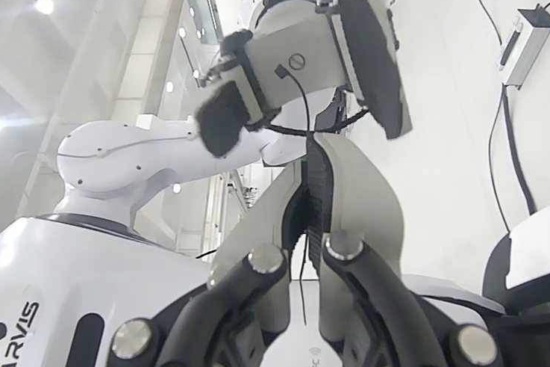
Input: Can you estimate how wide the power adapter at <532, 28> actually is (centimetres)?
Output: ~12.4cm
